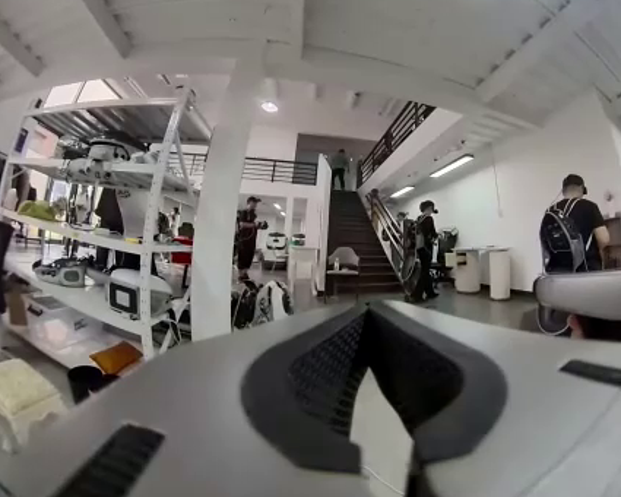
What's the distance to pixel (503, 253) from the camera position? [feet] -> 7.5ft
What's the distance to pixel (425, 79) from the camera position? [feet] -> 4.8ft
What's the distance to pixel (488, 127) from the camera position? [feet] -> 6.9ft
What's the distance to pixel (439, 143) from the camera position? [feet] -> 8.5ft
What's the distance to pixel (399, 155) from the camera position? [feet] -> 11.7ft
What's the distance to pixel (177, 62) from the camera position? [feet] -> 4.6ft
